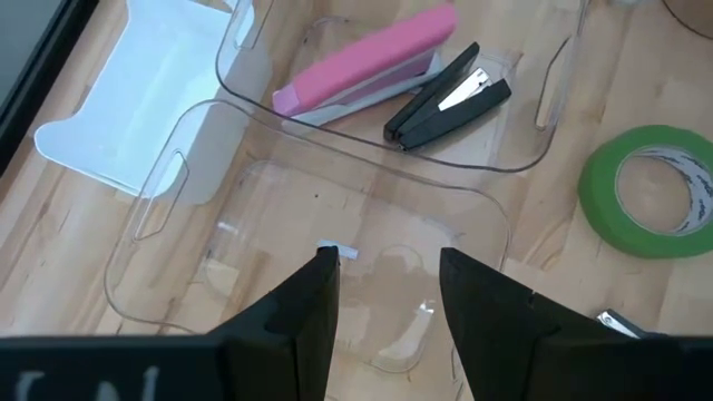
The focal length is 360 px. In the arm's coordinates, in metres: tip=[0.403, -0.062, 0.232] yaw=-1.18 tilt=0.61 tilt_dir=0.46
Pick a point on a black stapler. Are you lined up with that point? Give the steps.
Black stapler: pixel (443, 107)
Where the gripper would land if lowered straight down: (384, 289)
Offset right in the image: about 0.063 m
Offset up in the image: about 0.175 m
Image right, in the arm's axes = (cos(yaw), sin(yaw)) = (cos(-1.18), sin(-1.18)) = (0.381, -0.925)
Image up, in the arm's axes = (-sin(yaw), cos(yaw)) = (0.925, 0.381)
Move = offset right * image right + offset up * image up = 0.063 * (0.381, -0.925) + 0.175 * (0.925, 0.381) = (0.186, 0.008) m
Target = tip + move = (0.403, -0.062) + (0.186, 0.008) = (0.589, -0.054) m
Length of the move = sqrt(0.186^2 + 0.008^2) = 0.186 m
Lined up (within 0.02 m)? 0.186 >= 0.02, so no
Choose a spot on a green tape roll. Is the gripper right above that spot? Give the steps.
Green tape roll: pixel (674, 145)
Where the gripper would land if lowered straight down: (384, 289)
Offset right in the image: about 0.264 m
Offset up in the image: about 0.124 m
Image right, in the arm's axes = (cos(yaw), sin(yaw)) = (cos(-1.18), sin(-1.18)) = (0.381, -0.925)
Image up, in the arm's axes = (-sin(yaw), cos(yaw)) = (0.925, 0.381)
Move = offset right * image right + offset up * image up = 0.264 * (0.381, -0.925) + 0.124 * (0.925, 0.381) = (0.215, -0.197) m
Target = tip + move = (0.403, -0.062) + (0.215, -0.197) = (0.618, -0.259) m
Length of the move = sqrt(0.215^2 + (-0.197)^2) = 0.292 m
Lined up (within 0.02 m)? 0.292 >= 0.02, so no
